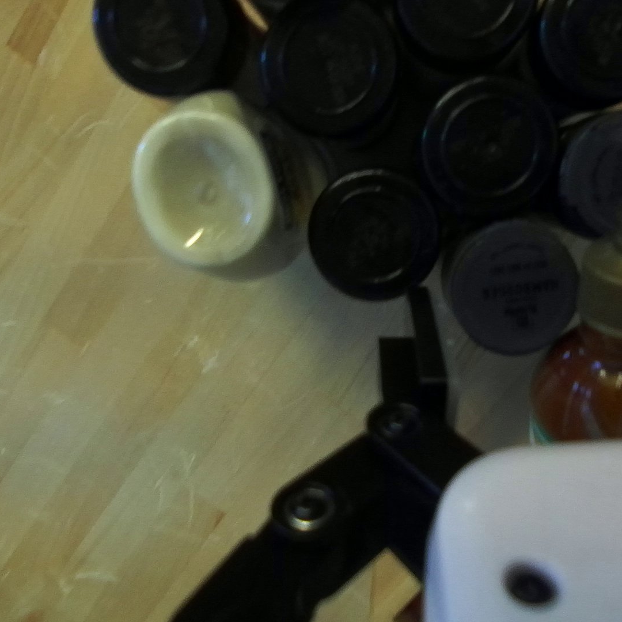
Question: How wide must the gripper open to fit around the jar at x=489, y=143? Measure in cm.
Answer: 4.3 centimeters

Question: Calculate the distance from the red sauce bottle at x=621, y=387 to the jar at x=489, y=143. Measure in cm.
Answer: 8.5 centimeters

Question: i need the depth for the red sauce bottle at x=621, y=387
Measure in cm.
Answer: 18.5 centimeters

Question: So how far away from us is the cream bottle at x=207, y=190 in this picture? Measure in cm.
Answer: 16.9 centimeters

